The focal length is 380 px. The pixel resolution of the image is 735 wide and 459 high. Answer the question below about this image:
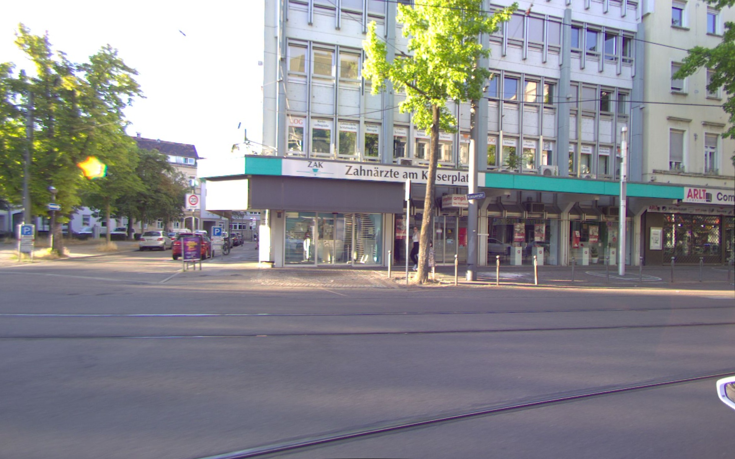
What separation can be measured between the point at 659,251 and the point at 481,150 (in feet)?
39.3

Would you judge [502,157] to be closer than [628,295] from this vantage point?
No

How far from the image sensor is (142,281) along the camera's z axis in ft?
34.0

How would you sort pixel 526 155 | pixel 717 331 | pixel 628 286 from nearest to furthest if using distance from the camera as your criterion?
pixel 717 331 → pixel 628 286 → pixel 526 155

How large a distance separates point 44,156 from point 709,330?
25905mm

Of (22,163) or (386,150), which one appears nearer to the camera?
(386,150)

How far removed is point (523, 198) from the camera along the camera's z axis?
751 inches

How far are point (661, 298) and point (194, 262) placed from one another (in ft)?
51.2

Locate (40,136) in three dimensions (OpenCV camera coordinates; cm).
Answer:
(-1628, -454, 1860)

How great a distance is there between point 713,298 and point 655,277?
5337mm

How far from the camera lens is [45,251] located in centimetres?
1923

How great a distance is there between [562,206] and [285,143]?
45.2 feet

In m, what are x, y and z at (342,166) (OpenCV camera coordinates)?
(-1.00, -2.29, 13.74)

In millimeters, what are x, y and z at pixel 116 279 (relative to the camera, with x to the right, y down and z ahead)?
(-7379, 1305, 10955)

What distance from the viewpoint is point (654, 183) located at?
58.1 ft

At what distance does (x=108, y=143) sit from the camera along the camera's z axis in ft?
72.9

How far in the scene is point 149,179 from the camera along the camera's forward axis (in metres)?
34.6

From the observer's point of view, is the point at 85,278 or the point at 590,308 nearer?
the point at 590,308

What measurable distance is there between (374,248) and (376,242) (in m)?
0.35

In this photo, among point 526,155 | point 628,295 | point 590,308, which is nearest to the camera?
point 590,308

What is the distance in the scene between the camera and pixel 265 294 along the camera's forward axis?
864 cm

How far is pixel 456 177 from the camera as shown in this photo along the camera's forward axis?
14832 mm

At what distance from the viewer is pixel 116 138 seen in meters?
22.4
